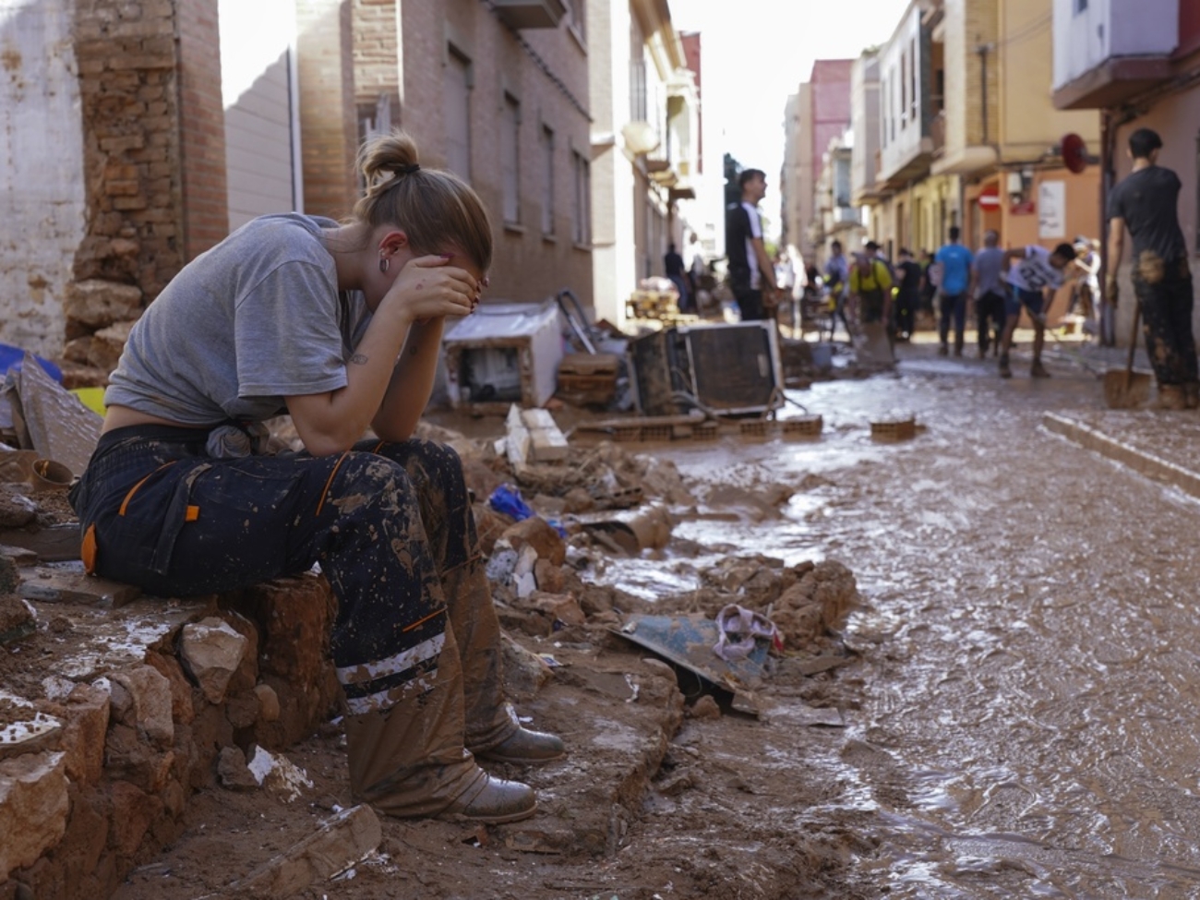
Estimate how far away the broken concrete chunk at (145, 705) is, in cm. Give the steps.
Edges: (151, 665), (151, 740)
Physical size ≈ 13.7 cm
Size in pixels = 740 - 665 = 75 px
Focal length ≈ 1370 px
Distance from the camera = focal length · physical size / size in pixels = 1370 · 13.7 / 75 = 250.3 cm
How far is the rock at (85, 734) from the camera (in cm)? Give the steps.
Edges: (93, 686), (79, 784)
Physical size ≈ 16.7 cm
Size in pixels = √((93 - 79)² + (784 - 686)²) = 99 px
Distance from the camera = focal length · physical size / size in pixels = 1370 · 16.7 / 99 = 231.1 cm
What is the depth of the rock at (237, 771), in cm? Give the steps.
Edges: (224, 747), (246, 791)
Physical size ≈ 9.9 cm
Size in pixels = √((246 - 224)² + (791 - 747)²) = 49 px
Distance from the camera = focal length · physical size / size in pixels = 1370 · 9.9 / 49 = 276.8 cm
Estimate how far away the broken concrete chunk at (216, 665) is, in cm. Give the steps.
Edges: (237, 631), (205, 698)
Physical size ≈ 14.9 cm
Size in pixels = √((237 - 205)² + (698 - 631)²) = 74 px
Distance from the camera = focal length · physical size / size in pixels = 1370 · 14.9 / 74 = 275.9 cm
